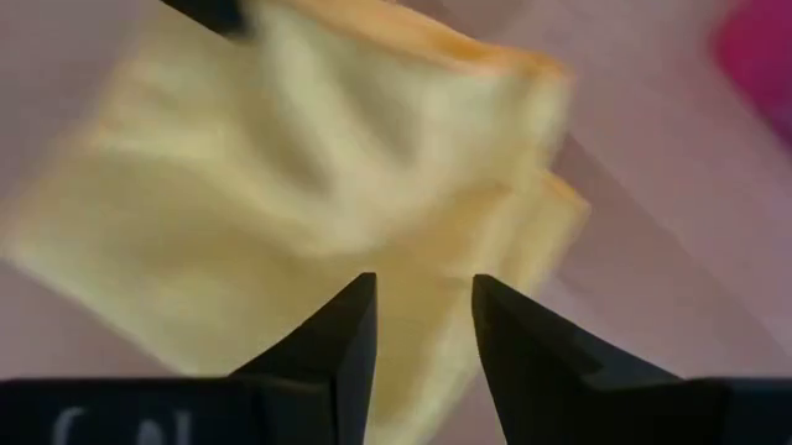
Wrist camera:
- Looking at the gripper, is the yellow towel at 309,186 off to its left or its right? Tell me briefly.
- Left, that's it.
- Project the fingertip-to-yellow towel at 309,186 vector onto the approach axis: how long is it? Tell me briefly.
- 0.052 metres more.
